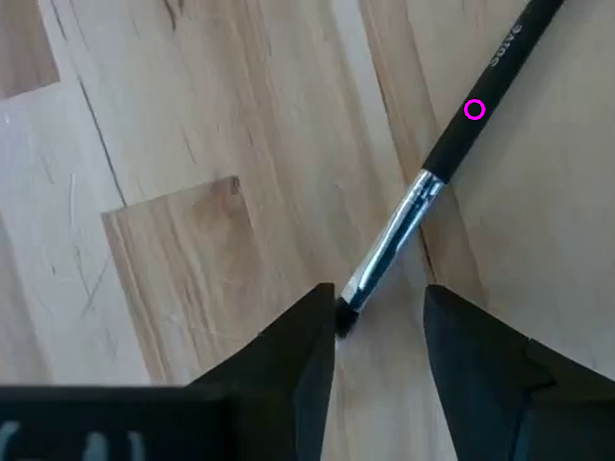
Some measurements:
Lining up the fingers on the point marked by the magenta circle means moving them 2.2 cm to the right and 4.9 cm up.
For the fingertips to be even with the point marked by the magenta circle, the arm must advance 1.4 cm.
